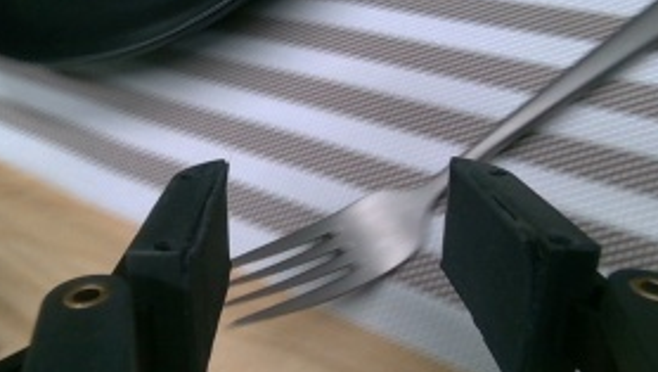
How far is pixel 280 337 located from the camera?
14.8 centimetres

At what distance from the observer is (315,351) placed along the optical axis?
0.472ft

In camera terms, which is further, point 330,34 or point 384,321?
point 330,34

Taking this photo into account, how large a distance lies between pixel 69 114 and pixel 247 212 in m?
0.10

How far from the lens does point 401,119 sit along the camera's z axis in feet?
0.54

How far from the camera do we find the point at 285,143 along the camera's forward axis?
172mm

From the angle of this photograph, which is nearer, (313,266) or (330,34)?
(313,266)

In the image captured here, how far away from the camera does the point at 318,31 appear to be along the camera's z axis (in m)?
0.19

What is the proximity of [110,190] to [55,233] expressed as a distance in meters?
0.03

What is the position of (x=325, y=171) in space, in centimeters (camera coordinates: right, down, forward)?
(-0.1, -0.5, 16.5)

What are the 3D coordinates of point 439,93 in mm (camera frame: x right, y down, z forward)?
(35, -30, 166)

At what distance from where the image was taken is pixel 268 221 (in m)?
0.16

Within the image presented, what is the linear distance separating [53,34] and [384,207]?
0.514 feet

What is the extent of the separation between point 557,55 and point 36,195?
190 mm

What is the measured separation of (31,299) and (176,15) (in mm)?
114

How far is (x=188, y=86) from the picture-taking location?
0.636 feet

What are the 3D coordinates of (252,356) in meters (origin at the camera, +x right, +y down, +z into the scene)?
(-0.022, 0.048, 0.147)

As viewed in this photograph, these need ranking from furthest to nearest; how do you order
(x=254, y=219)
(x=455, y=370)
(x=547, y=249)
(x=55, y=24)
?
(x=55, y=24) → (x=254, y=219) → (x=455, y=370) → (x=547, y=249)

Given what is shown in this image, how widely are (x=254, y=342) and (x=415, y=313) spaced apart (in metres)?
0.05

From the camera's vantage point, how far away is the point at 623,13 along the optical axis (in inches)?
6.33

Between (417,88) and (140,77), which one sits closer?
(417,88)

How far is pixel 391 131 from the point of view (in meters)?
0.17

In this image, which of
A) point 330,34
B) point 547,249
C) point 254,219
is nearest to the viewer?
point 547,249
